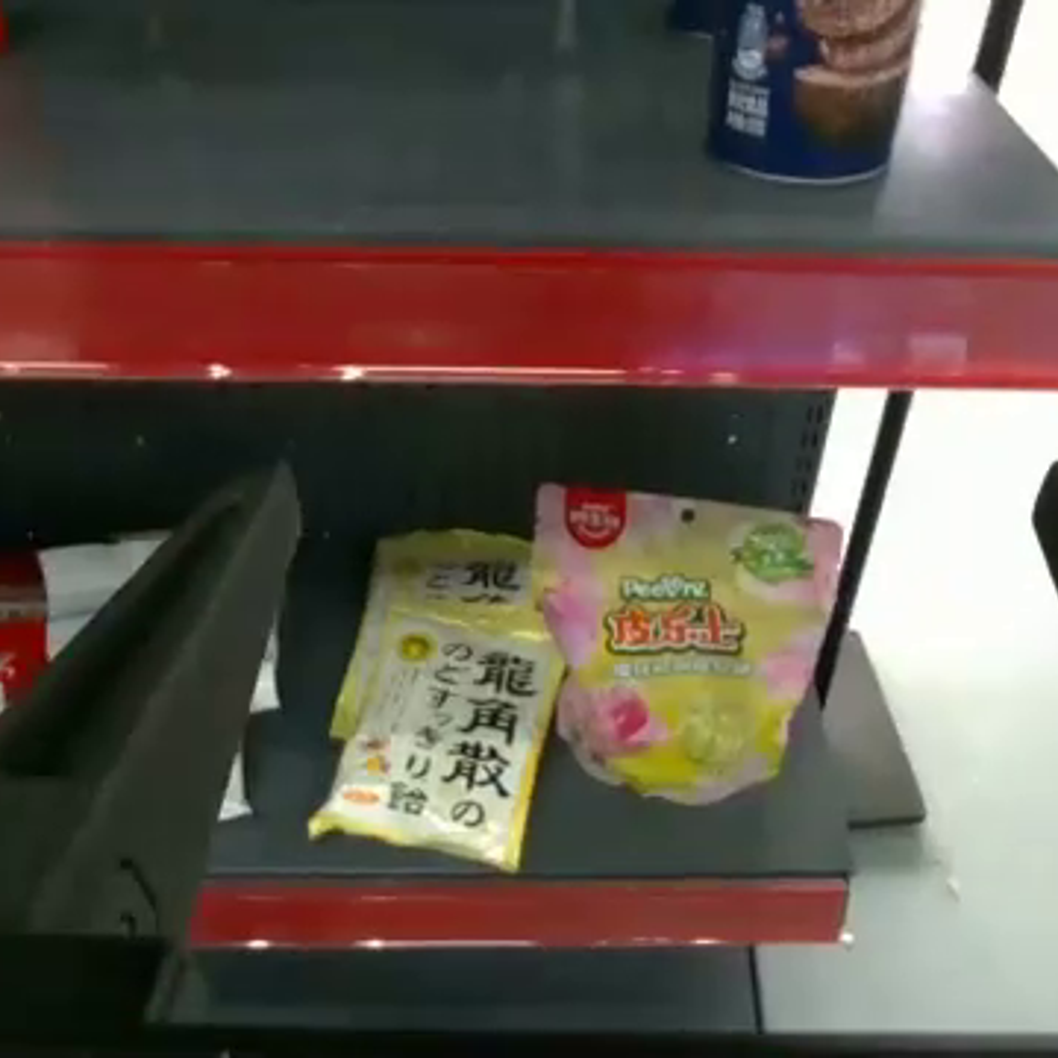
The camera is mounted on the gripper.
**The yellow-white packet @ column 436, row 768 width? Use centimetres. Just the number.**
11.7

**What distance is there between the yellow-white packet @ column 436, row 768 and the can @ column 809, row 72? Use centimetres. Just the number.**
46.0

